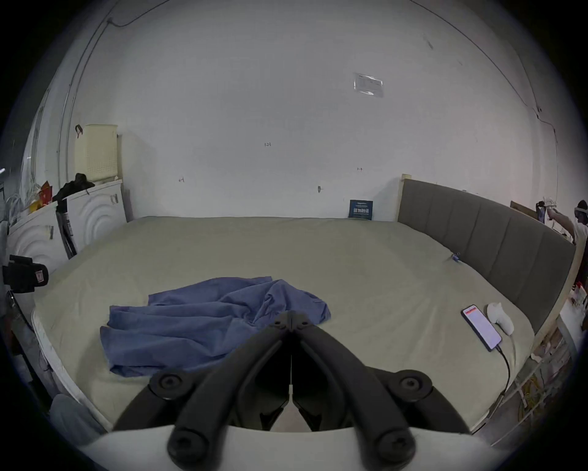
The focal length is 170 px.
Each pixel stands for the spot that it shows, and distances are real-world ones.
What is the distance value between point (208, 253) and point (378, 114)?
1.296 meters

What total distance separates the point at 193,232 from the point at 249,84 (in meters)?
0.994

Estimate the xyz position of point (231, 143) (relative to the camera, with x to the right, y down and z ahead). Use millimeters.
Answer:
(-405, -596, 970)

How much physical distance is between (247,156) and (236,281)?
34.21 inches

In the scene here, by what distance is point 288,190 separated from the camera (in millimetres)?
1097

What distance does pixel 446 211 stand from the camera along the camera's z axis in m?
0.619

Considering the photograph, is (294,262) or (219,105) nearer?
(294,262)

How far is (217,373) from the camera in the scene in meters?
0.048

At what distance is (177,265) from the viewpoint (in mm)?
510

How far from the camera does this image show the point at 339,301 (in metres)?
0.401

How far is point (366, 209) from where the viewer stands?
3.771 feet

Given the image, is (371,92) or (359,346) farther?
(371,92)

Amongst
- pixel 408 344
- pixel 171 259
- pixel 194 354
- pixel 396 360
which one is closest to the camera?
pixel 194 354

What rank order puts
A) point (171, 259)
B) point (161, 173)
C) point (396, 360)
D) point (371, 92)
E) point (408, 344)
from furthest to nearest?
1. point (161, 173)
2. point (371, 92)
3. point (171, 259)
4. point (408, 344)
5. point (396, 360)

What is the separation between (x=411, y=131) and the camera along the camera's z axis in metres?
0.930

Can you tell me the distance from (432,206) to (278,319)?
3.250 feet

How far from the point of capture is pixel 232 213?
113.9cm

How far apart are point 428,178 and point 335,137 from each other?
81.5cm

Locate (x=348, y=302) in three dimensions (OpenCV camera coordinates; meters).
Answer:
(0.134, 0.164, 0.395)

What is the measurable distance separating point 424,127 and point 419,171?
36.9cm

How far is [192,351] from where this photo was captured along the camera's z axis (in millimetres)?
212

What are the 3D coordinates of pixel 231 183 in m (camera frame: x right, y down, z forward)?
(-0.413, -0.347, 1.066)

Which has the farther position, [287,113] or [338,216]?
[338,216]
